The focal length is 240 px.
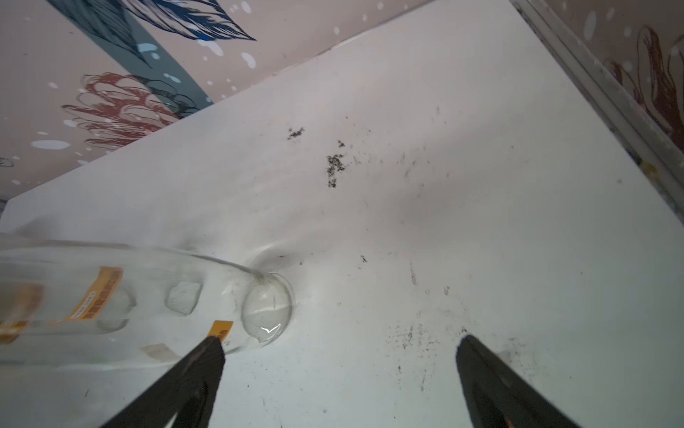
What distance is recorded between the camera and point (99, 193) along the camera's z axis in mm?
478

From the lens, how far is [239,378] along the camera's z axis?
266 mm

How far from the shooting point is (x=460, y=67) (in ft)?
1.038

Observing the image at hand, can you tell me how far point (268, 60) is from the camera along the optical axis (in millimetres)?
442

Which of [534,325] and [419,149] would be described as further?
[419,149]

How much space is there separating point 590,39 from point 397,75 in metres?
0.241

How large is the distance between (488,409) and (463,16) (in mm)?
435

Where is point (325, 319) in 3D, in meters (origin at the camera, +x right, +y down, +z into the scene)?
(-0.016, 0.109, 0.260)

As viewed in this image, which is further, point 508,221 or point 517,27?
point 517,27

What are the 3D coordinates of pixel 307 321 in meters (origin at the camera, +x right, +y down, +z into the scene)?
(-0.036, 0.114, 0.265)

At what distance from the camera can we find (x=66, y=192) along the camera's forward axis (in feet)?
1.698

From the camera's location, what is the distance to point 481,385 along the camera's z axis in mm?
81

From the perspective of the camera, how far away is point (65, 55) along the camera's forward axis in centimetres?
38.9

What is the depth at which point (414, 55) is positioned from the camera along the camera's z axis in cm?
34.9

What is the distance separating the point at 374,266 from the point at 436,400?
0.121 m

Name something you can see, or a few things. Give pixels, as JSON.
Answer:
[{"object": "gold-capped bottle", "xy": [148, 300]}]

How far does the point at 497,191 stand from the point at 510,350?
0.457 feet

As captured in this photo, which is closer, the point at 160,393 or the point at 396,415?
the point at 160,393
